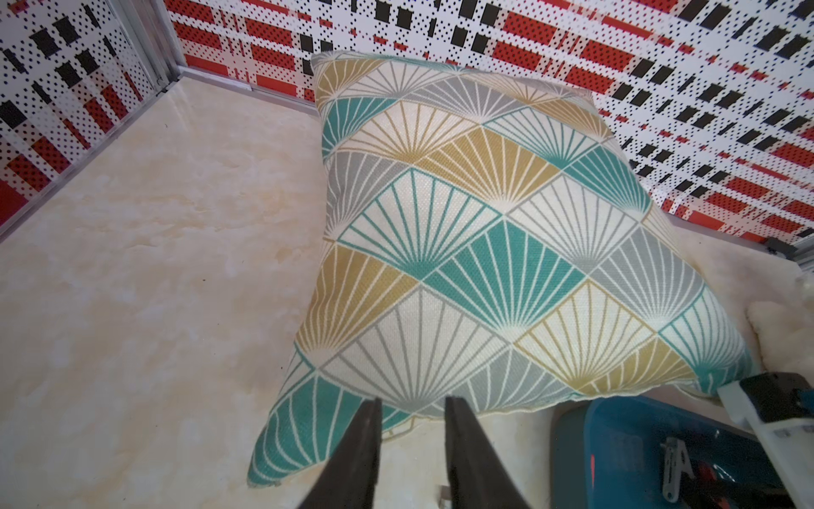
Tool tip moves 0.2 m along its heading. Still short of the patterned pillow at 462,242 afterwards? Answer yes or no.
No
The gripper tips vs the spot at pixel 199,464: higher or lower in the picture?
Higher
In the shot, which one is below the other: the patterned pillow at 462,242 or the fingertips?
The fingertips
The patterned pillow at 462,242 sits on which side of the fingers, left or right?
Right
